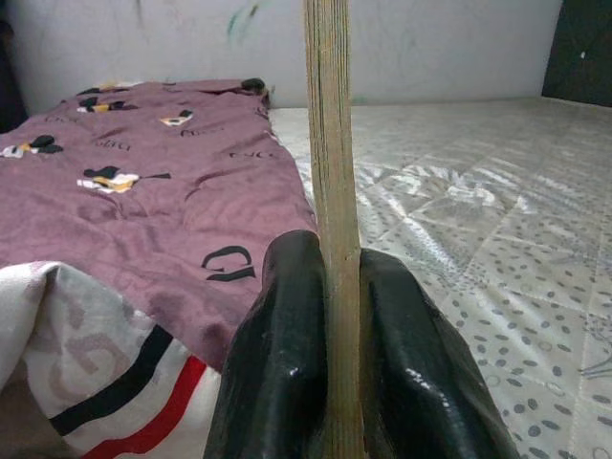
**How far does the book at (333, 192) lie from the point of view of this shot, in centimetres?**
8.5

**Which of the surface at (132, 96) and the surface at (207, 190) is at the front, depth-wise?**
surface at (207, 190)

**What distance separates the surface at (152, 89) from the camera, in centimetres?**
122.0

